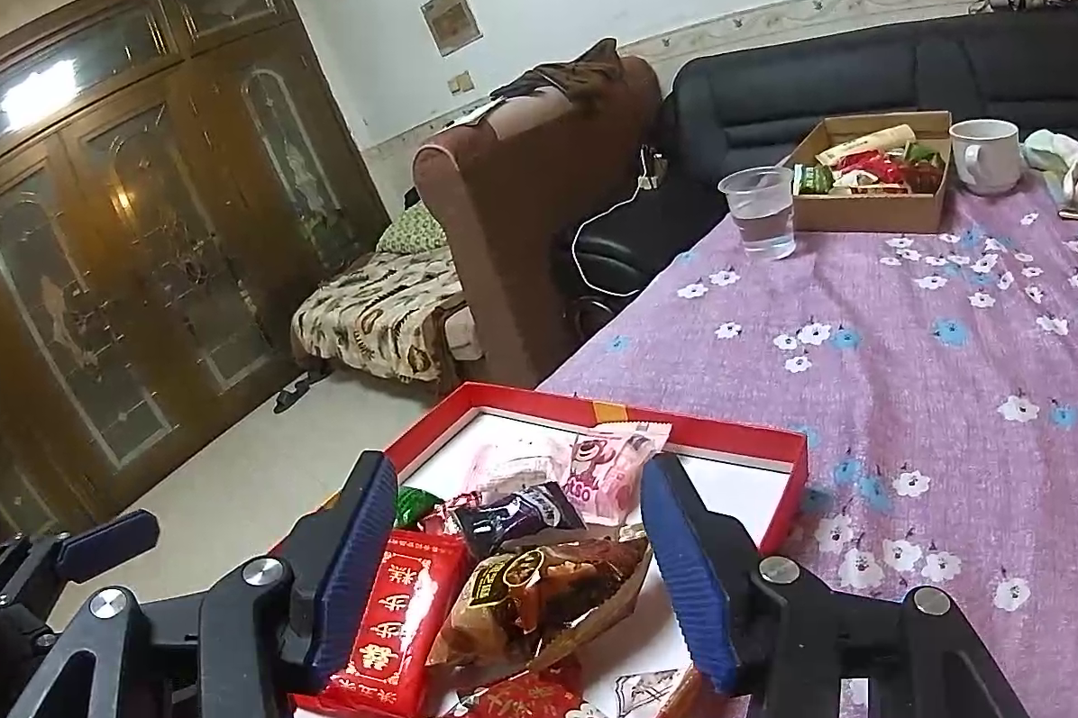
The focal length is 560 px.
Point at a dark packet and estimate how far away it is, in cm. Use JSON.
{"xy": [541, 507], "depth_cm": 26.7}
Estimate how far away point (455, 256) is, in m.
1.526
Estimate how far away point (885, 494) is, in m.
0.223
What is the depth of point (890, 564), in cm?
19.0
